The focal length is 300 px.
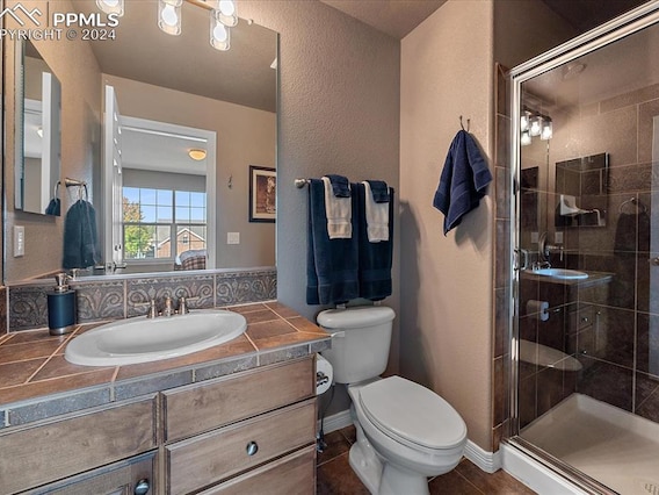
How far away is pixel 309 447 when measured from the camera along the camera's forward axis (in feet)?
3.29

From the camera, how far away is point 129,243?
127 cm

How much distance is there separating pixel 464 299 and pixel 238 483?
4.02 ft

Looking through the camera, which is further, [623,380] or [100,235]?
[623,380]

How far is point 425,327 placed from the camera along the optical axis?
1738mm

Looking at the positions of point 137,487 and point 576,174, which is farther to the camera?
point 576,174

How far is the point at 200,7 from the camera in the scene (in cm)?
135

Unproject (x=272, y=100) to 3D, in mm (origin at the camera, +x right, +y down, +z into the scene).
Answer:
(-281, -734, 1491)

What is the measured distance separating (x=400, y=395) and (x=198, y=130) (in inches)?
59.5

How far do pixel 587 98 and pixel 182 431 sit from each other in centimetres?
251

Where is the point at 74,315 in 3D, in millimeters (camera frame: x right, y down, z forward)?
(-918, 245, 1122)

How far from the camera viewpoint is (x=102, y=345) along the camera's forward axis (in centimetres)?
101

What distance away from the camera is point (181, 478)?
0.82 meters

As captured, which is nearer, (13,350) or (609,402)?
(13,350)

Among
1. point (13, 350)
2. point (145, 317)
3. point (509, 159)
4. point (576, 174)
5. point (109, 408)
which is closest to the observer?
point (109, 408)

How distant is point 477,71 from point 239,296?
159cm

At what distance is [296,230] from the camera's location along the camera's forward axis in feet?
5.14

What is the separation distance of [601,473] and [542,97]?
6.05ft

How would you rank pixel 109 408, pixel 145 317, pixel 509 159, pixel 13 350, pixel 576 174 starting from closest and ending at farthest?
pixel 109 408
pixel 13 350
pixel 145 317
pixel 509 159
pixel 576 174

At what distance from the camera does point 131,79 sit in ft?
4.13

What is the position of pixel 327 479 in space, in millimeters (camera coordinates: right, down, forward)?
(-3, 1088, 1393)

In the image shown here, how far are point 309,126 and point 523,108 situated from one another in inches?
43.1

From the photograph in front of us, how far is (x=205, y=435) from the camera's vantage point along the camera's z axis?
83cm
